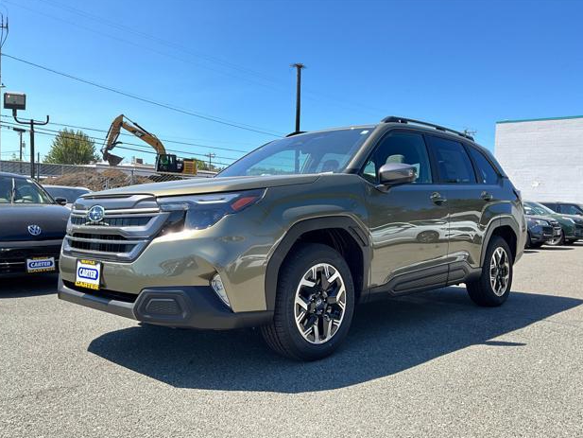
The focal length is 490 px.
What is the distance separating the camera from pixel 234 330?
14.5ft

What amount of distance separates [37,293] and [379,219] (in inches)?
174

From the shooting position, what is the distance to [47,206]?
22.4 feet

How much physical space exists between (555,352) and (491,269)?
1.67m

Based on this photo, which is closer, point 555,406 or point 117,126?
point 555,406

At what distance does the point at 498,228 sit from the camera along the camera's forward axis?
18.9 feet

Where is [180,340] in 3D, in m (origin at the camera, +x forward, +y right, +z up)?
(4.08, -0.92, -1.01)

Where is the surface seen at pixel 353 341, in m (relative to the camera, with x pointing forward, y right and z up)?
(4.11, 0.52, -1.03)

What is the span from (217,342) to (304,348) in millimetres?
939

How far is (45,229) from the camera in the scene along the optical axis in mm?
6106

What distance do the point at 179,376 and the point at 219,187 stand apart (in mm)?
1277

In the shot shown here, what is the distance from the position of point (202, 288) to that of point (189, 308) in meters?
0.15

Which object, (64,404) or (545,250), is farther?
(545,250)

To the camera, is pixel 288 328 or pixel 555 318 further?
pixel 555 318

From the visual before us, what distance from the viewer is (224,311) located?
3052 millimetres

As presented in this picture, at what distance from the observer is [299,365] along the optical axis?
11.4ft

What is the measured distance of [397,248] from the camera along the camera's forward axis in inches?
163

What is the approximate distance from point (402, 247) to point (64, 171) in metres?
29.2

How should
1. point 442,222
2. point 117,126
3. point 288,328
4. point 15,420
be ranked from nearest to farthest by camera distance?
1. point 15,420
2. point 288,328
3. point 442,222
4. point 117,126

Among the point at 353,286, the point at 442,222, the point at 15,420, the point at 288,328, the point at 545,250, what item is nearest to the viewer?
the point at 15,420

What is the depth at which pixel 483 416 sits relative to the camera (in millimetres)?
2742

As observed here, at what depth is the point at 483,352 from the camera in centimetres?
392

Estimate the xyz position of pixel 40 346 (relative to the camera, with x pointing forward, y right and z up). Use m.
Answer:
(3.80, -1.96, -0.99)
